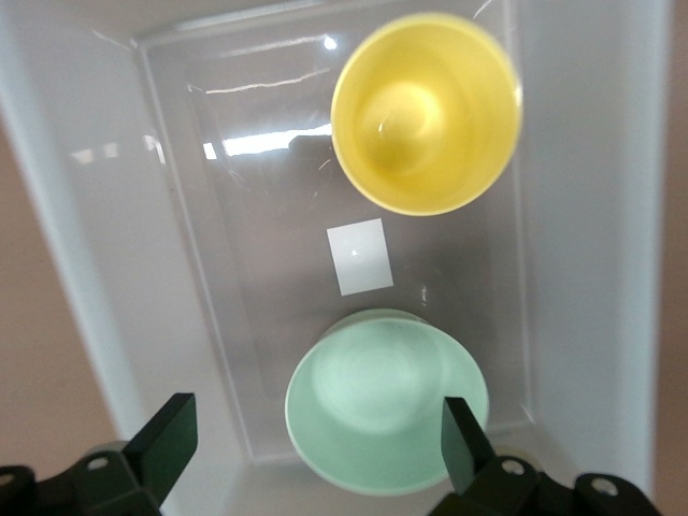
**Question:** Say how far the tool tip is from the bowl near (367, 391). (in centimetres) Tell me briefly.
**Answer:** From the end effector fingertips to the bowl near (367, 391) it is 13 centimetres.

